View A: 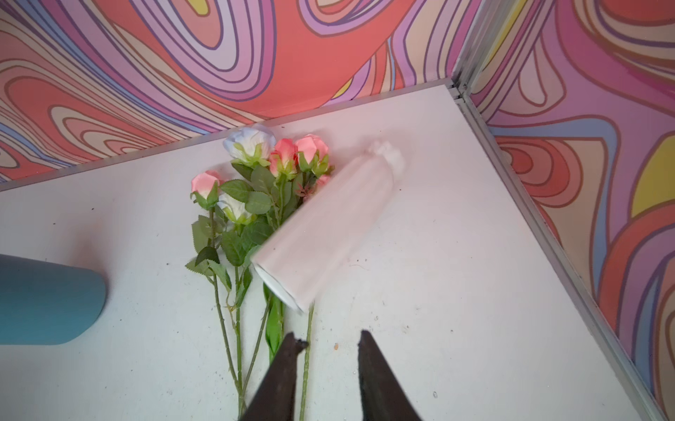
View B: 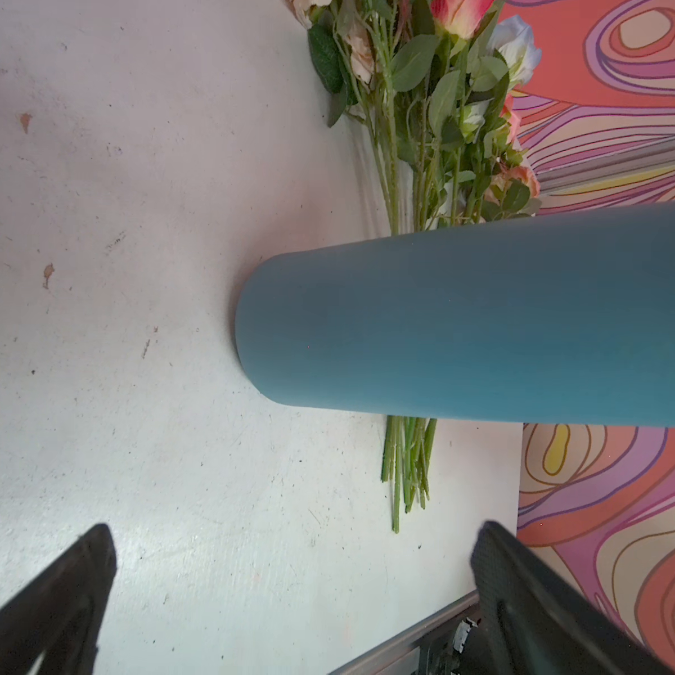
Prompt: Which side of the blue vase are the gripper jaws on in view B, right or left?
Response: left

